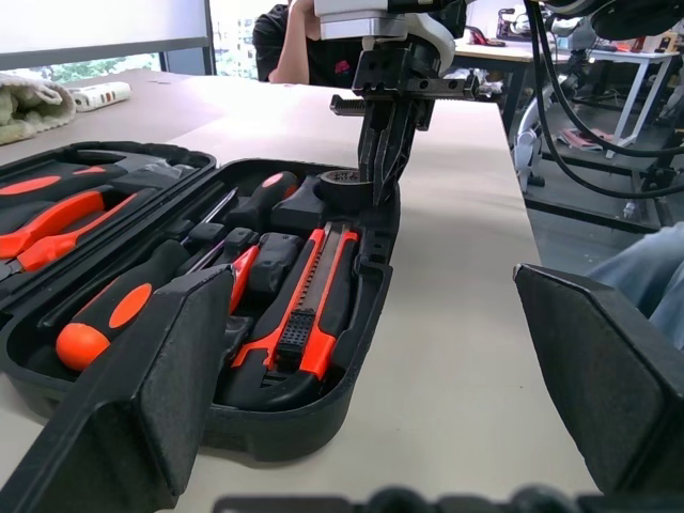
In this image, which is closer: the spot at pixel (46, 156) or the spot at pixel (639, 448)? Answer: spot at pixel (639, 448)
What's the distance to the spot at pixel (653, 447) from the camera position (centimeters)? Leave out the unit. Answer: 6.1
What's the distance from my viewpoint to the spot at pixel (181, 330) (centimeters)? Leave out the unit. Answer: 7.0
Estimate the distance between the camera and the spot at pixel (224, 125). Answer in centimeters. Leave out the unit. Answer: 51.9
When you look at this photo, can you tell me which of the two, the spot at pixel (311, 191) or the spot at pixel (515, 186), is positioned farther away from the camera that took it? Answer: spot at pixel (515, 186)
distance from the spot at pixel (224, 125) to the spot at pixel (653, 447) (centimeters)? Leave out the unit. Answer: 53.3
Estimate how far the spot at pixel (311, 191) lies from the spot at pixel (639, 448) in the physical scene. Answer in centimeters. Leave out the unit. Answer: 25.9
